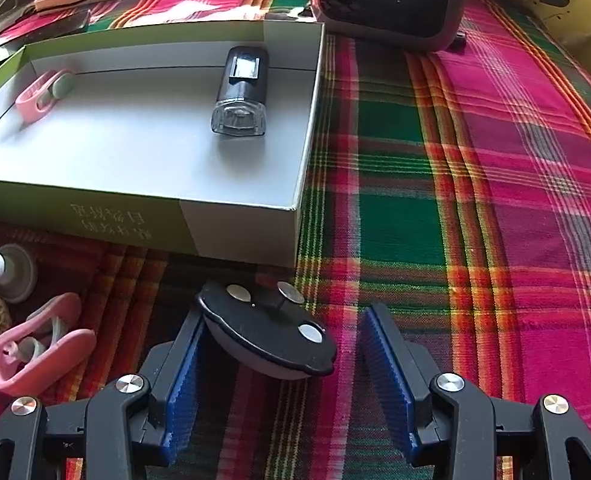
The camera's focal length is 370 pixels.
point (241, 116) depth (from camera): 6.8 inches
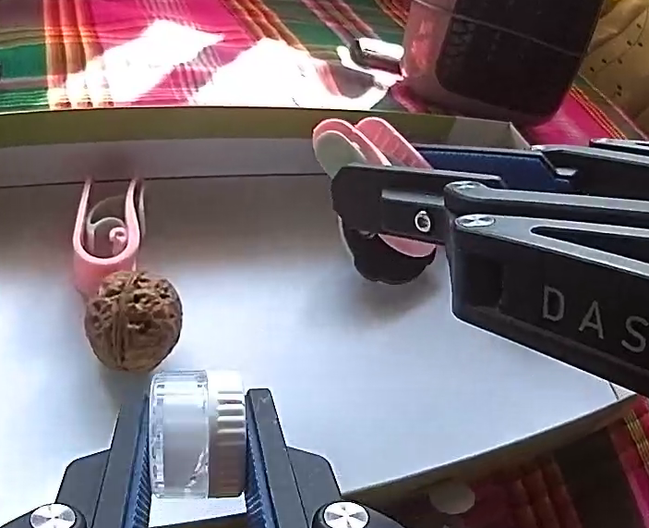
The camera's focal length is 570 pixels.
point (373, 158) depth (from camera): 6.5 inches
